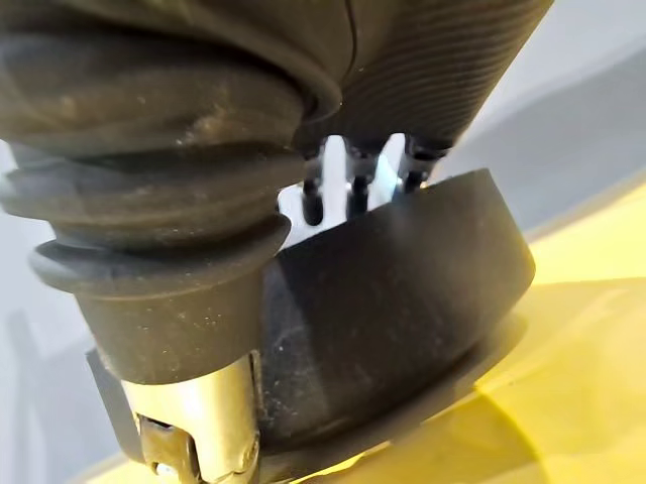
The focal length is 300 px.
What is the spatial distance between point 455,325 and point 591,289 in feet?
0.227

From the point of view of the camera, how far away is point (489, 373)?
135 mm

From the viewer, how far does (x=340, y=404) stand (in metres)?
0.098

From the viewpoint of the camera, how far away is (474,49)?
0.066m

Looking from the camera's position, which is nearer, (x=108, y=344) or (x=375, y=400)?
(x=108, y=344)

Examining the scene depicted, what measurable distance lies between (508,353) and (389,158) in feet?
0.350

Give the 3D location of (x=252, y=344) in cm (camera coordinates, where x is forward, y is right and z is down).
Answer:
(7.5, -1.5, 2.2)

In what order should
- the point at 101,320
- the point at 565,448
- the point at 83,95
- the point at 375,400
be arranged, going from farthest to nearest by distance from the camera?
1. the point at 565,448
2. the point at 375,400
3. the point at 101,320
4. the point at 83,95

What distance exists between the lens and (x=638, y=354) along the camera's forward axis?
0.126 metres

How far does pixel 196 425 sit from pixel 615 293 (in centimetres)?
18.2

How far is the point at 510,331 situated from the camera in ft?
0.501

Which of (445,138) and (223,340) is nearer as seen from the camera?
(223,340)

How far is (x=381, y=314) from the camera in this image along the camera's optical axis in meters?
0.107

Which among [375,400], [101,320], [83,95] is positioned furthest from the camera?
[375,400]

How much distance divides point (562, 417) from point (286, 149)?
197 mm

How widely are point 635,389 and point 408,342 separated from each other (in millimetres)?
103

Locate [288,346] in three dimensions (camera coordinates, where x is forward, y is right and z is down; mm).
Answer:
(99, -8, 29)

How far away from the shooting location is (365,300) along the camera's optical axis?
10.6cm

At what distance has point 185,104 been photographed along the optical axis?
0.047m

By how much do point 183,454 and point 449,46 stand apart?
0.112 m

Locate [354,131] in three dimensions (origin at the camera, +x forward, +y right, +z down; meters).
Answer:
(0.097, 0.013, -0.039)

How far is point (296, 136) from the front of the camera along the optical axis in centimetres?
9.3

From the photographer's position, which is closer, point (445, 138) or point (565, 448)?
point (445, 138)
